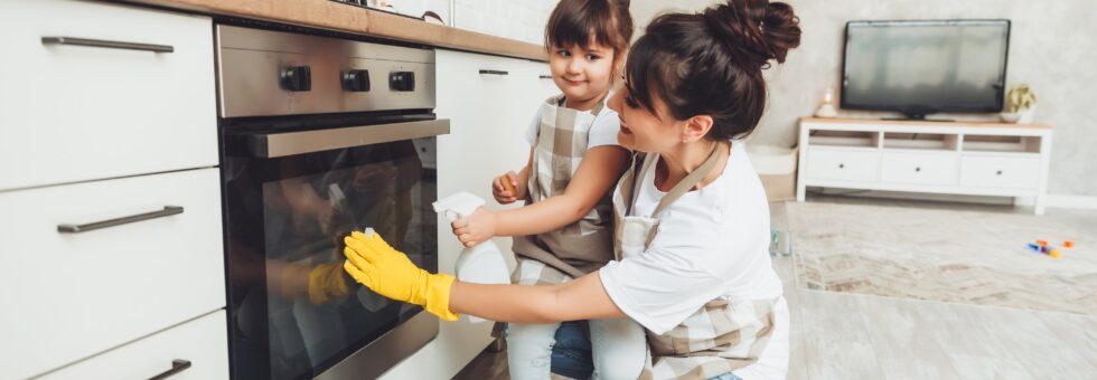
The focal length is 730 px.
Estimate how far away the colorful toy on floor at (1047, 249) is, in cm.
330.2
